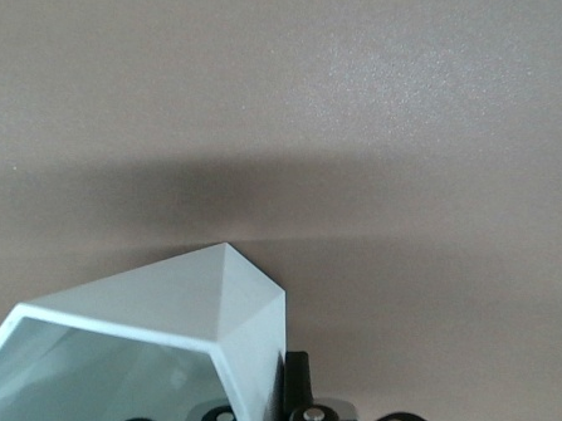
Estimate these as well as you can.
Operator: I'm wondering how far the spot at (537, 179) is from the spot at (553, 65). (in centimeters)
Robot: 4.5 centimeters or so.
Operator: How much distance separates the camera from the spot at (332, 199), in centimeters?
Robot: 20.2 centimeters or so.
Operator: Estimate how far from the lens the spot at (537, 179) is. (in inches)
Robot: 7.5 inches, roughly.
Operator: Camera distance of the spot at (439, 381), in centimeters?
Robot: Somewhere near 21.0 centimeters.
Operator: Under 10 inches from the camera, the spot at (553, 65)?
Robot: yes
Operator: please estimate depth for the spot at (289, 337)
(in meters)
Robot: About 0.214 meters.
